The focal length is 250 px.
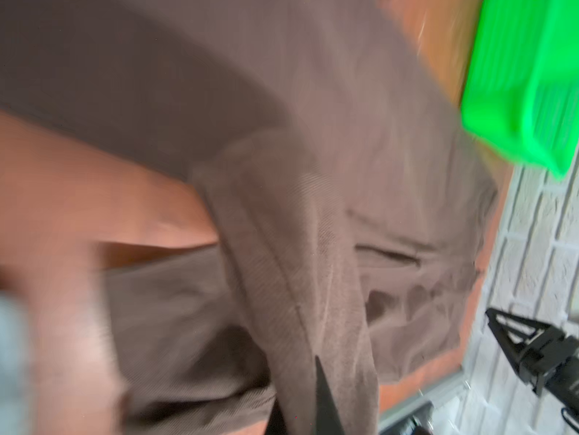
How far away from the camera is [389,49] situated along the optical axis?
277 millimetres

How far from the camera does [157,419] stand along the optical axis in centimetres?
20.4

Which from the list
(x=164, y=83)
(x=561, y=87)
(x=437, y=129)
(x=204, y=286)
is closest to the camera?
(x=164, y=83)

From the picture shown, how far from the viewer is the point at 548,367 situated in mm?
295

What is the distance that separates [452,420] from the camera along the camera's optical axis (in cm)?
65.5

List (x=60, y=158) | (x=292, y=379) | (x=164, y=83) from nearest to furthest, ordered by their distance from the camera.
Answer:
(x=292, y=379) < (x=60, y=158) < (x=164, y=83)

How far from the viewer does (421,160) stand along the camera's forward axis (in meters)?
0.346

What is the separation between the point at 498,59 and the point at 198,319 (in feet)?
1.601

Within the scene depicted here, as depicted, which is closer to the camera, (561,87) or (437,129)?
(437,129)

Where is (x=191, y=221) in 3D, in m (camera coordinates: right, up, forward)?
(-0.075, -0.004, 0.195)

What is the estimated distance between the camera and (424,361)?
448 millimetres

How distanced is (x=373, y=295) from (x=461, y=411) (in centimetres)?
64.6

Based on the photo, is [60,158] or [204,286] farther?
[204,286]

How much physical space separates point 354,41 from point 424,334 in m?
0.423

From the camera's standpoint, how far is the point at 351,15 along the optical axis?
241mm

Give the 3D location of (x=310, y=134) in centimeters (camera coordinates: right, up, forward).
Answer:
(2.1, 7.4, 23.8)

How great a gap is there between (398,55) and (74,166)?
0.325 meters

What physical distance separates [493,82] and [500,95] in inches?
0.96

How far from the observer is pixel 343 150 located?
0.262 metres

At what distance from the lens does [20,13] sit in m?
0.136

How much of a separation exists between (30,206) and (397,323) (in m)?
0.382

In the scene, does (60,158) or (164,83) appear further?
(164,83)

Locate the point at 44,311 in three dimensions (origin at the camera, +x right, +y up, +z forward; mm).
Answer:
(-149, -54, 159)
